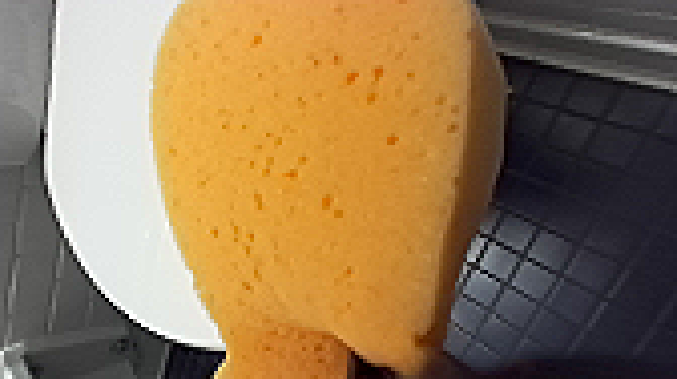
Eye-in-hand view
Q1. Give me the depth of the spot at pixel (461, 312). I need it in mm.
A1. Approx. 571mm

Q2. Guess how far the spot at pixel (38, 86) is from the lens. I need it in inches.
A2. Approx. 19.4in

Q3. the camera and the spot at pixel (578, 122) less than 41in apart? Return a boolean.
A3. True

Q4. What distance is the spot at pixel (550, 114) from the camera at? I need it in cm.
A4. Approx. 49.4cm

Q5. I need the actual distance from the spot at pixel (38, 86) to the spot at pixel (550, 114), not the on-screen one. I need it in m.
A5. Approx. 0.722m

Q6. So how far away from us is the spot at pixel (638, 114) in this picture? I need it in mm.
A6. Approx. 437mm

